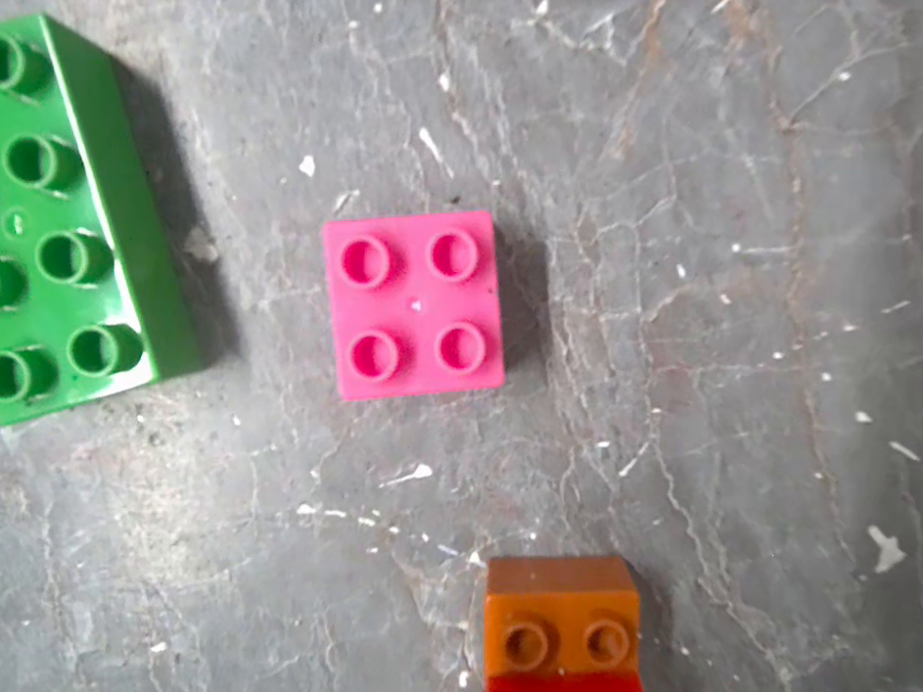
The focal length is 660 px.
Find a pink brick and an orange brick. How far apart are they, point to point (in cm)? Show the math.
Pink brick: pixel (415, 265), depth: about 12.5 cm
Orange brick: pixel (559, 604), depth: about 13.3 cm
Gap in the image plane: about 6.8 cm
Depth gap = 13.3 - 12.5 = 0.8 cm
Straight-line distance = sqrt(gap in the image plane^2 + depth gap^2) = sqrt(6.8^2 + 0.8^2) = 6.8 cm
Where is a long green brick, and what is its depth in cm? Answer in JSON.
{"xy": [4, 111], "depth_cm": 11.7}
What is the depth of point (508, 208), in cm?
14.4
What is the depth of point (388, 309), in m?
0.125
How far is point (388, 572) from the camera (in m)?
0.150
